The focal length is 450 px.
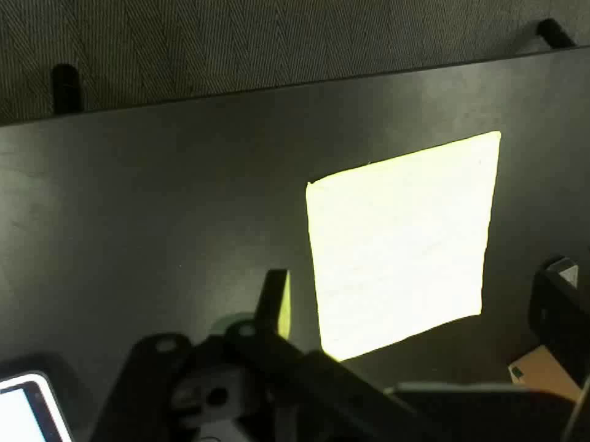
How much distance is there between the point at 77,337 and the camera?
0.654m

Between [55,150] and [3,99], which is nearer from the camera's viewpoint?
[55,150]

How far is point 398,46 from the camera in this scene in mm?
1326

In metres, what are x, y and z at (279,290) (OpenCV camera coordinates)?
(-0.005, 0.021, 0.138)

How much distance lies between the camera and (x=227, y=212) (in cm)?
62.3

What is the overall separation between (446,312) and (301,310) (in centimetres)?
28.8

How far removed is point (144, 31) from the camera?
1.163 meters

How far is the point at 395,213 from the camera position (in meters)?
0.692

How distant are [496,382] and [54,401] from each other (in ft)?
2.767

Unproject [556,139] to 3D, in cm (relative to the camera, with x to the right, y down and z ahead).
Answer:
(42.5, -13.3, 70.6)

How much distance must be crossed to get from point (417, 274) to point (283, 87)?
1.292 ft

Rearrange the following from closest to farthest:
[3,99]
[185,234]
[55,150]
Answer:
[55,150]
[185,234]
[3,99]

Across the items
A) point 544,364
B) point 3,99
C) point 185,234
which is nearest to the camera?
point 185,234

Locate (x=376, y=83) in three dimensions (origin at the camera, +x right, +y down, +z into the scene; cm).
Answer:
(10.8, -18.2, 59.0)

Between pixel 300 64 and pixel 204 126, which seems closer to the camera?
pixel 204 126

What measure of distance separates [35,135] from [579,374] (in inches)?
22.12

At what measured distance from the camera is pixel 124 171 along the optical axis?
1.856ft

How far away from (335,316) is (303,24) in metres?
0.854

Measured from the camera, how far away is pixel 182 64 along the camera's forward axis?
121.7 cm

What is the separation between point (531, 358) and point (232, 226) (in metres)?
0.717

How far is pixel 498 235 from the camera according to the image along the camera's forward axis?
76.6 centimetres

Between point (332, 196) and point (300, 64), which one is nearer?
point (332, 196)

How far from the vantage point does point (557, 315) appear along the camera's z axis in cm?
13.6
